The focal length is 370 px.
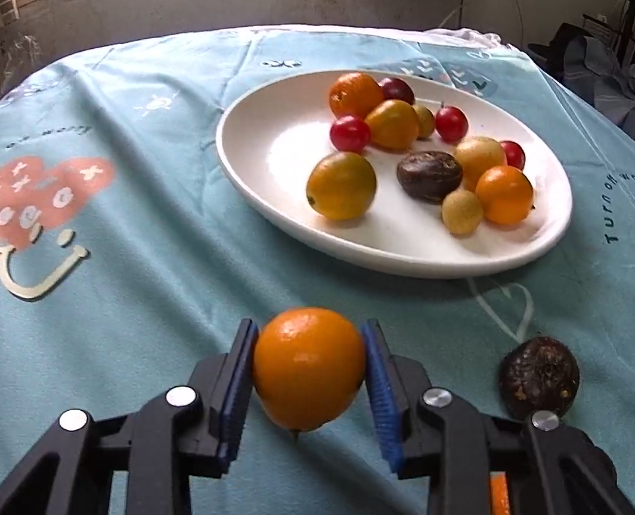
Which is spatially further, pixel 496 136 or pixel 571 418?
pixel 496 136

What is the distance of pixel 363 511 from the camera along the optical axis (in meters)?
0.117

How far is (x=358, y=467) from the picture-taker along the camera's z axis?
0.127 meters

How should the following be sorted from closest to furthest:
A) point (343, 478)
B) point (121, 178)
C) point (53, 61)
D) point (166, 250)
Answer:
point (343, 478)
point (166, 250)
point (121, 178)
point (53, 61)

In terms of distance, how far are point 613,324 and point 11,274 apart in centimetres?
37.7

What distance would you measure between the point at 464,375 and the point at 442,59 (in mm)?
386

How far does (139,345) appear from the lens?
6.17 inches

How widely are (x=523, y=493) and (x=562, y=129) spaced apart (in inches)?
15.14

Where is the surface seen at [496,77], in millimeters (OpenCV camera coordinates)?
(233, -227, 388)

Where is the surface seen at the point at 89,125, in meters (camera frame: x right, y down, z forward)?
(-0.215, -0.122, 0.280)

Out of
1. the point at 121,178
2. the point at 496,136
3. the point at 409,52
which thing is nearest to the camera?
the point at 121,178

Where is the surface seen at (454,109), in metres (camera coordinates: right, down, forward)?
(0.118, -0.124, 0.278)

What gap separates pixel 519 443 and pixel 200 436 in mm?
71

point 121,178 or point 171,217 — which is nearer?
point 171,217

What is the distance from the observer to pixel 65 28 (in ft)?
2.356

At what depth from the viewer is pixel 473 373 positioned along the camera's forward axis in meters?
0.157

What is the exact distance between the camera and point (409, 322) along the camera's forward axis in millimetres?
175

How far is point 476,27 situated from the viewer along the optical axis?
0.955 meters

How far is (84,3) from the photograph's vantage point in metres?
0.691

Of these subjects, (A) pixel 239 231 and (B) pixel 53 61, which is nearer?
(A) pixel 239 231

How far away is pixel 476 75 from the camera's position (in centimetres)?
36.6

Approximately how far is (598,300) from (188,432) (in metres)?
0.236

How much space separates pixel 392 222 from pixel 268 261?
0.256ft
